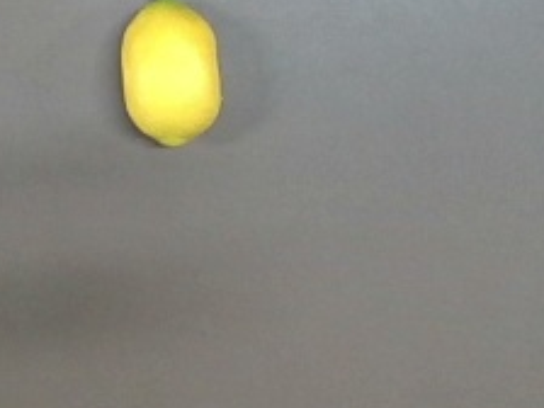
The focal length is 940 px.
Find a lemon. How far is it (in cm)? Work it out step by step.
Location: (171, 64)
Edges: (122, 69), (217, 69)
Size in pixels = 217 - 122 = 95 px
Real size ≈ 5.7 cm
Depth = focal length · real size / size in pixels = 940 · 5.7 / 95 = 56.4 cm
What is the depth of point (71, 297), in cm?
62.4
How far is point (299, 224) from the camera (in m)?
0.614
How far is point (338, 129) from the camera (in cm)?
60.7
